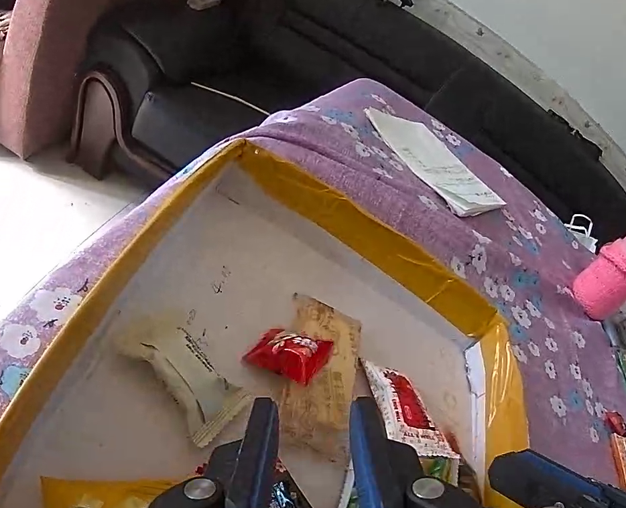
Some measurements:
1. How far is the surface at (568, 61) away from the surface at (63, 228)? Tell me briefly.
Just about 74.5 inches.
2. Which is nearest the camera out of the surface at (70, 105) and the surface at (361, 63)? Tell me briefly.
The surface at (70, 105) is in front.
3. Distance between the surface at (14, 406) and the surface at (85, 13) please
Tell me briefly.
I get 47.2 inches.
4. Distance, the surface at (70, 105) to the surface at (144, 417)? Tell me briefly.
That's roughly 52.1 inches.
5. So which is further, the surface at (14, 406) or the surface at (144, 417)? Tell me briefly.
Farther: the surface at (144, 417)
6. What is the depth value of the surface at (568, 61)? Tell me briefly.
51.2 inches or so.
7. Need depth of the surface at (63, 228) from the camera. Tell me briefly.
I'd estimate 41.1 inches.
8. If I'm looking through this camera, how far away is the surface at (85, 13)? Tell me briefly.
That's 34.5 inches.
